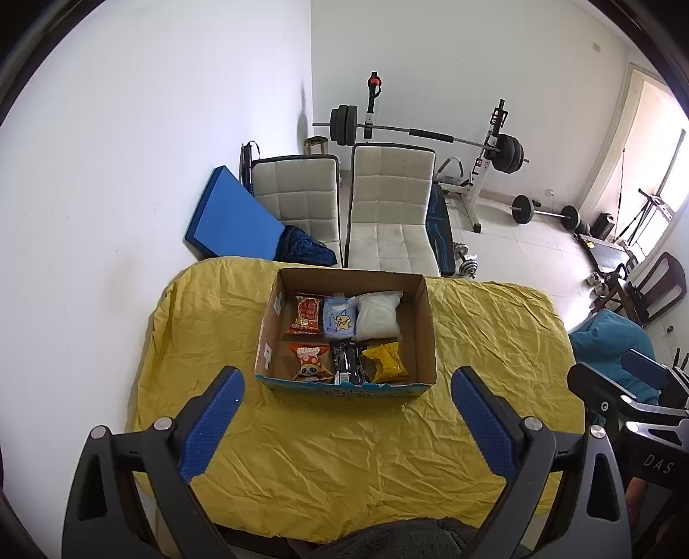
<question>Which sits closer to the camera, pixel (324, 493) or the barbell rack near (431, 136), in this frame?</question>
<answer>pixel (324, 493)</answer>
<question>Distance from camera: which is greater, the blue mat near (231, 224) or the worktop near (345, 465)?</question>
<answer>the blue mat</answer>
